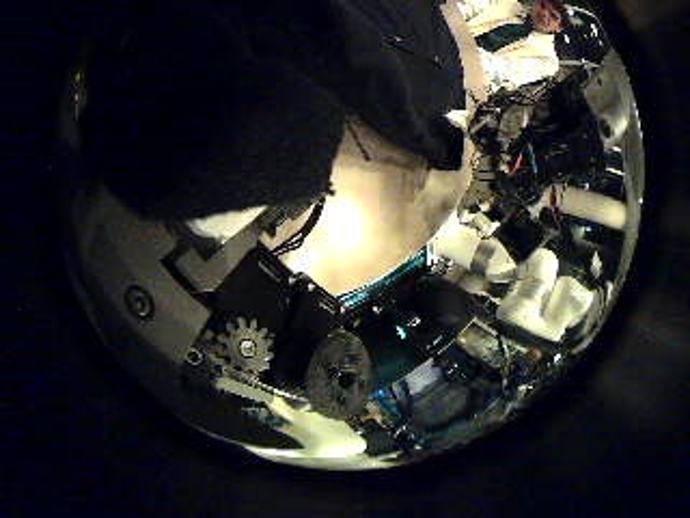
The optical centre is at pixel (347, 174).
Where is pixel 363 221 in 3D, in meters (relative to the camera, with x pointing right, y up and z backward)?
(0.021, -0.063, -0.215)

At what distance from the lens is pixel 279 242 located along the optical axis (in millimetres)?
173

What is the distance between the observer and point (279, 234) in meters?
0.17

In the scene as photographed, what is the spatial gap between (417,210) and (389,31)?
0.29m

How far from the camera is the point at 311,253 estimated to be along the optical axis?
19.1 centimetres

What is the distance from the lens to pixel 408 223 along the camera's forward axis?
0.25 metres

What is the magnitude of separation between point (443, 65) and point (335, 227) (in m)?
0.34

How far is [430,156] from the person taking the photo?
0.764 ft

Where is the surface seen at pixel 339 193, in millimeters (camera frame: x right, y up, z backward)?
(-10, -22, -196)

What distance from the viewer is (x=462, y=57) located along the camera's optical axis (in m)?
0.27

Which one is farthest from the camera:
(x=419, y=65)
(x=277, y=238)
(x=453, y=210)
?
(x=453, y=210)

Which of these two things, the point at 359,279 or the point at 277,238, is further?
the point at 359,279

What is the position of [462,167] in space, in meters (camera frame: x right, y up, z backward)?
(0.241, 0.016, -0.299)

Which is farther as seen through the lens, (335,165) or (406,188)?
(406,188)

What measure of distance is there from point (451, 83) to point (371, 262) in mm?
356

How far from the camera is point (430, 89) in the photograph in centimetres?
23.3

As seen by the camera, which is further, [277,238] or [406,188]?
[406,188]

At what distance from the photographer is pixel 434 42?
229mm

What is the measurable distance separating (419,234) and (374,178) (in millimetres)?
150

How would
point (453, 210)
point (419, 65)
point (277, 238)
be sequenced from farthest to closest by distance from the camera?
point (453, 210)
point (419, 65)
point (277, 238)

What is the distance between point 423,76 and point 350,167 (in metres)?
0.19

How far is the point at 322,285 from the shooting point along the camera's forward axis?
0.20 metres

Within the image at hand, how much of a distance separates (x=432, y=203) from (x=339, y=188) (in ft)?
0.60
